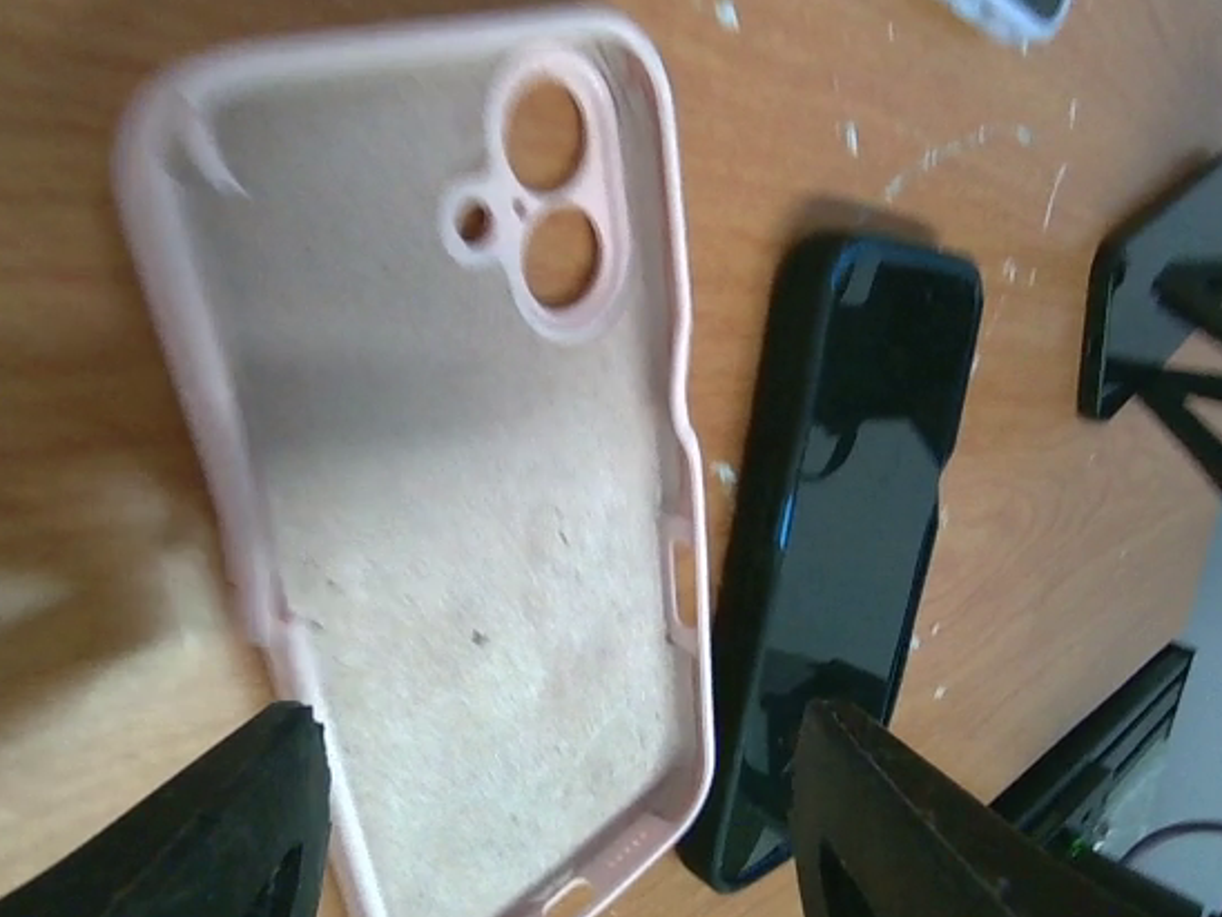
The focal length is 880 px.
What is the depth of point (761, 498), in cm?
17.8
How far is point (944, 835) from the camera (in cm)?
6.3
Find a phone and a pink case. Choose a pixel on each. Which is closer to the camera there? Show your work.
Phone: pixel (875, 315), depth ≈ 18.0 cm
Pink case: pixel (453, 471), depth ≈ 12.8 cm
Comparison: 12.8 < 18.0
Closer to the camera: pink case
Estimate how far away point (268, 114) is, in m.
0.099
